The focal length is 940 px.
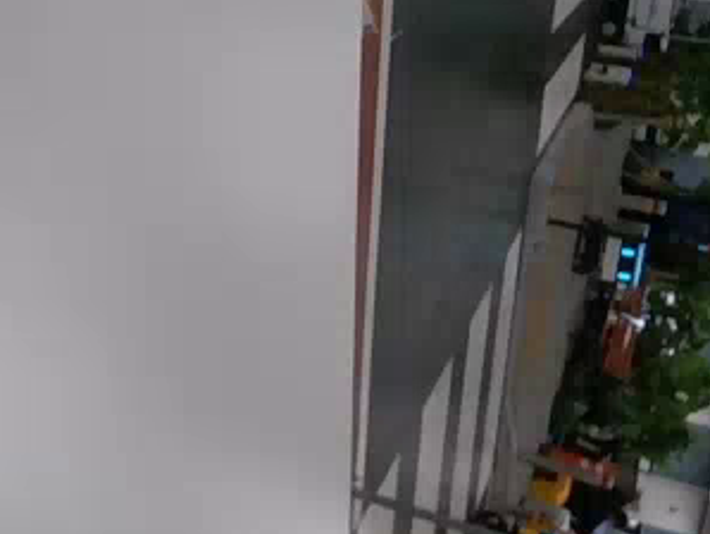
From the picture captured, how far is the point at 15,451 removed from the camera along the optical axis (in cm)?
32.9

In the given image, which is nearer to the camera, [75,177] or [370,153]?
[75,177]

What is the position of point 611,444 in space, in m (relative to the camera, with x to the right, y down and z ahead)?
(2.667, 1.841, 10.196)

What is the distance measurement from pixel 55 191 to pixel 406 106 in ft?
11.290

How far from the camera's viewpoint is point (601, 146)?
9367mm

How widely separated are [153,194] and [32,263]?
0.244 ft

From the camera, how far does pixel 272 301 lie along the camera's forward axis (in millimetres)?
521

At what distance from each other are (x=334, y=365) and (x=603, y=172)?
910.7 centimetres

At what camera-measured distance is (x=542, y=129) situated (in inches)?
274.29

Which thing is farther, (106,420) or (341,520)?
(341,520)

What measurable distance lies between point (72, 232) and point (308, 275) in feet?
0.808

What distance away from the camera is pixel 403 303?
4262 mm

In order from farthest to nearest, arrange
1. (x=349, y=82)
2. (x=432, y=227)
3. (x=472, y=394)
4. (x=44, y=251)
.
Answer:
(x=472, y=394)
(x=432, y=227)
(x=349, y=82)
(x=44, y=251)

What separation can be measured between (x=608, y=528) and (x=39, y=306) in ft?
33.635

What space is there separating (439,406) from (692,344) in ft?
19.080

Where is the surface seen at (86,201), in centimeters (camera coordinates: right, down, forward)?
(-9.7, -2.4, 33.5)

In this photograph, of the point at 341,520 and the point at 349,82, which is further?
the point at 341,520

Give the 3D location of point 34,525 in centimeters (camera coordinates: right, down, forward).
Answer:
(-12.0, 9.6, 35.2)

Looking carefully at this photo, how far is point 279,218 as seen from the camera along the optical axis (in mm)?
505

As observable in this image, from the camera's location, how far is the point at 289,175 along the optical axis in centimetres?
50.3

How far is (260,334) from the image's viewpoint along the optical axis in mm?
517

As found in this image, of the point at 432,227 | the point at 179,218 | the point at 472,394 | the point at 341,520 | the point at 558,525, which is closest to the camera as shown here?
the point at 179,218

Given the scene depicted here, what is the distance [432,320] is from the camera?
4.872 meters
